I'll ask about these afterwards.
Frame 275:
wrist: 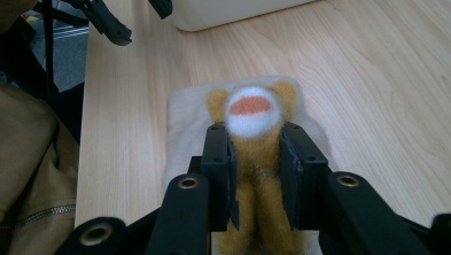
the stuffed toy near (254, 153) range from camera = 95 millimeters
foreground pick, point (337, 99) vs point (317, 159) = point (317, 159)
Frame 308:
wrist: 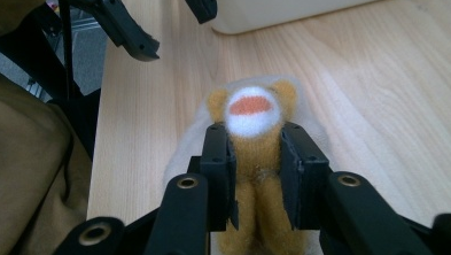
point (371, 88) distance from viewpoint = 222 millimeters
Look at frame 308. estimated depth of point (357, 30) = 254 millimeters
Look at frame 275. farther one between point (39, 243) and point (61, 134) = point (61, 134)
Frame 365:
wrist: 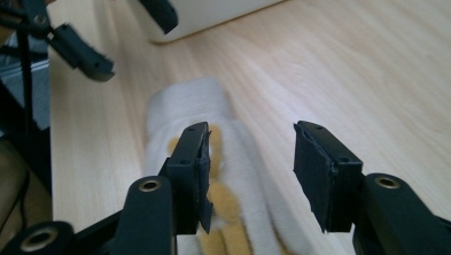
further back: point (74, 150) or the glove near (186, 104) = point (74, 150)
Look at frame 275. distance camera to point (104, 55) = 339 millimeters
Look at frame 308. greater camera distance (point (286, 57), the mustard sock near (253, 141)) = point (286, 57)
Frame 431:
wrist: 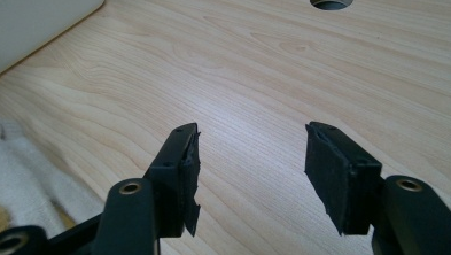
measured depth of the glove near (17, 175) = 179 millimeters
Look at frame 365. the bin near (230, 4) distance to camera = 307 millimeters
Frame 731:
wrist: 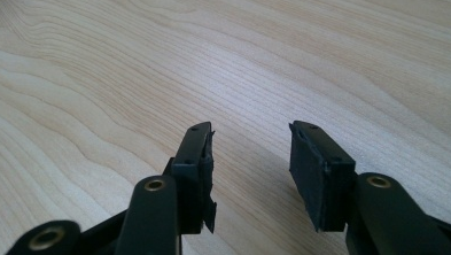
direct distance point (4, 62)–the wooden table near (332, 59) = 262 millimeters
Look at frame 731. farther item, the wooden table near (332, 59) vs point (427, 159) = the wooden table near (332, 59)
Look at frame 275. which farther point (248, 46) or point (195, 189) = point (248, 46)
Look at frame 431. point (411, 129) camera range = 191 millimeters
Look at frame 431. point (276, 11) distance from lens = 301 millimeters
